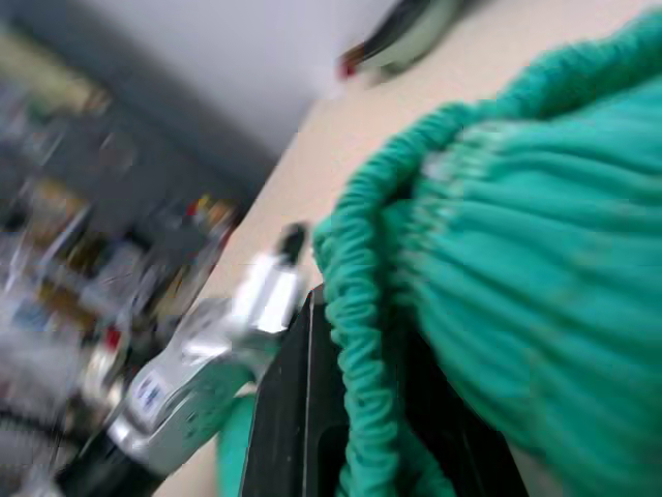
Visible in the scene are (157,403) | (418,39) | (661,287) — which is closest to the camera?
(661,287)

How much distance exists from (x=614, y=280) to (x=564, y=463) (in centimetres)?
2.9

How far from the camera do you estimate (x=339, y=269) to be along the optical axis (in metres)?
0.06

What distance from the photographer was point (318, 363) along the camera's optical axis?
0.06m

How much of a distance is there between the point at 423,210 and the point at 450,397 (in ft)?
0.10

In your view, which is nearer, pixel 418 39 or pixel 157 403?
pixel 157 403

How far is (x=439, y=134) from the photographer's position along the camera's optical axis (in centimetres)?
6.5

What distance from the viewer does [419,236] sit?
62 millimetres

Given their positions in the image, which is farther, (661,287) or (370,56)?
(370,56)

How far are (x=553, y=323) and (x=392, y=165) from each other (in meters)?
0.04

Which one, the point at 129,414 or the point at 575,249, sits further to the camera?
the point at 129,414

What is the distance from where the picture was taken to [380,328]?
61 mm

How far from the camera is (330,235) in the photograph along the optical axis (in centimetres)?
6.5

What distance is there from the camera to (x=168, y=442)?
249mm

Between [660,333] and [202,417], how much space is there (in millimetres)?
258

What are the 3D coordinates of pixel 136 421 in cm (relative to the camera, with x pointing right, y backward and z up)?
(-12.0, -24.7, -10.8)

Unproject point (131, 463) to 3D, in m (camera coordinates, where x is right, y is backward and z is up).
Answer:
(-0.122, -0.246, -0.133)

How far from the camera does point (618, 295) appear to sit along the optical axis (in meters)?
0.06

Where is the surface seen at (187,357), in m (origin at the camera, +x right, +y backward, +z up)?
(-0.090, -0.252, -0.070)

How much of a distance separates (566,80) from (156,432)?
269mm

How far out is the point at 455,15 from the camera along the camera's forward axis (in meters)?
0.53

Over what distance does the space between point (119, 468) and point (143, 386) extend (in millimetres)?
49

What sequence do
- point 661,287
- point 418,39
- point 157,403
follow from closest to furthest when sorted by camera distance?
1. point 661,287
2. point 157,403
3. point 418,39
